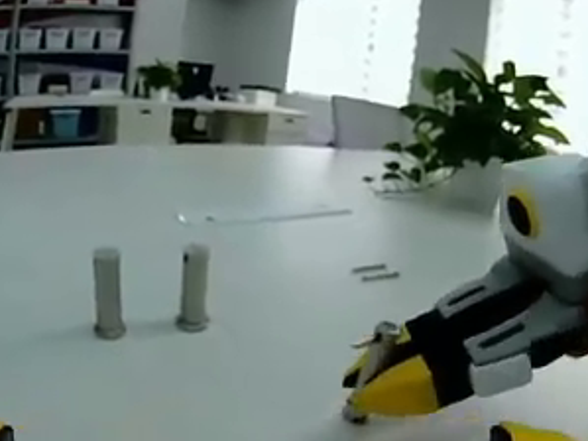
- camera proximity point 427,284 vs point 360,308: point 360,308
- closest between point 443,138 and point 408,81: point 443,138
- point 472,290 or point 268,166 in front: point 472,290
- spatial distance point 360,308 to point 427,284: 4.6 inches
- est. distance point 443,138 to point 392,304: 24.0 inches
